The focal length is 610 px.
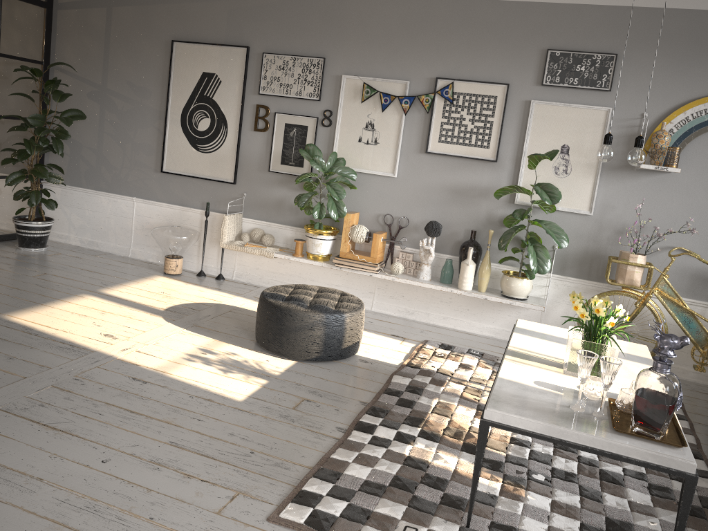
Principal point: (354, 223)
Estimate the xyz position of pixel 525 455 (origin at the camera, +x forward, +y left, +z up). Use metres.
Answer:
(2.98, -0.83, -1.13)

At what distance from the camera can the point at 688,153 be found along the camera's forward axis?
437cm

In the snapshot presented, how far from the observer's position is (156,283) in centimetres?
523

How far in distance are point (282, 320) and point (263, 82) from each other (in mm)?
2458

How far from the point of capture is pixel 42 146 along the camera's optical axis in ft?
18.3

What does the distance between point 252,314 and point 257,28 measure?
2.53 metres

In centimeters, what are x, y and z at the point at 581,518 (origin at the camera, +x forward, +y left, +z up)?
(251, -93, -121)

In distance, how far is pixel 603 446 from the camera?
2.15 metres

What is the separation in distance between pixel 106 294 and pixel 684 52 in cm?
463

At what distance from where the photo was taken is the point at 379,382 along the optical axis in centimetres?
372

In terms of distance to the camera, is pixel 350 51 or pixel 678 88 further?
pixel 350 51

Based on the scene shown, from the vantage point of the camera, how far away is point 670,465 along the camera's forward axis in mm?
2080

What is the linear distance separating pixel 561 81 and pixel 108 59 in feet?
13.9

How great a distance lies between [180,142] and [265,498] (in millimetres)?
4036

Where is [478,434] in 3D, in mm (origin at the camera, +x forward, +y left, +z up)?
(2285, -466, -787)

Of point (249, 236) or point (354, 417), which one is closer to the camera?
point (354, 417)

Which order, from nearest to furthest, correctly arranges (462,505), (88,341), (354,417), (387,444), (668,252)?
(462,505)
(387,444)
(354,417)
(88,341)
(668,252)

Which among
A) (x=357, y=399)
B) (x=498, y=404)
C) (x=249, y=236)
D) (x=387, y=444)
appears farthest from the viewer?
(x=249, y=236)

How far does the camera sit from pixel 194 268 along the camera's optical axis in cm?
583

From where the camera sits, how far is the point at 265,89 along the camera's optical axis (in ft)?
17.8

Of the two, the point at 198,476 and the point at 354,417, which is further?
the point at 354,417

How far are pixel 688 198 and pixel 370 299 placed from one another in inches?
101

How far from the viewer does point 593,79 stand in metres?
4.52
